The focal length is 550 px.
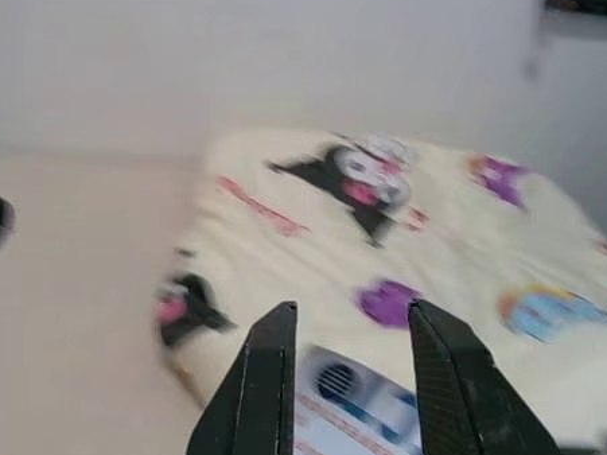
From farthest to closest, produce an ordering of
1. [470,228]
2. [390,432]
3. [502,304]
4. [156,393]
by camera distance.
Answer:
[470,228]
[502,304]
[156,393]
[390,432]

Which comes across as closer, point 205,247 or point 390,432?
point 390,432

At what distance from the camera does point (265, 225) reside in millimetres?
727

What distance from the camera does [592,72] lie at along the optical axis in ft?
3.10

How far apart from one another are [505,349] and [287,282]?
250 mm

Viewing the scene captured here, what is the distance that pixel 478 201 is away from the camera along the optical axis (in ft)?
2.81

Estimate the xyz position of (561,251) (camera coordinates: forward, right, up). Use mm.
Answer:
(793, 376, -35)

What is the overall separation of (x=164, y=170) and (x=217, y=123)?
121mm

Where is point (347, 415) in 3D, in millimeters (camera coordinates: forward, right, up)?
(415, 34, -145)

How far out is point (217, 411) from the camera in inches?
3.01

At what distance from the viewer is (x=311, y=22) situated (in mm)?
882

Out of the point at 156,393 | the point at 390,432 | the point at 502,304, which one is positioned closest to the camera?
the point at 390,432

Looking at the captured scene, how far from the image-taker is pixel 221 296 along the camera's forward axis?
58.3 centimetres

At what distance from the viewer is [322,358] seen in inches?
16.35

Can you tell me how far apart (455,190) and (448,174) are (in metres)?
0.04

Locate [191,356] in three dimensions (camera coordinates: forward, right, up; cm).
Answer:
(51.0, -10.6, -12.2)

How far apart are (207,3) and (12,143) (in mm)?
414

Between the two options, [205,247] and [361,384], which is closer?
[361,384]

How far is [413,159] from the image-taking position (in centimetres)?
89.8

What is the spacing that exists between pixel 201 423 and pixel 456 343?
42 millimetres

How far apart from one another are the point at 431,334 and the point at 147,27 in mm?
886

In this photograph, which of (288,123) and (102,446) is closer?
(102,446)

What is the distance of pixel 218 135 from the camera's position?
0.96 metres
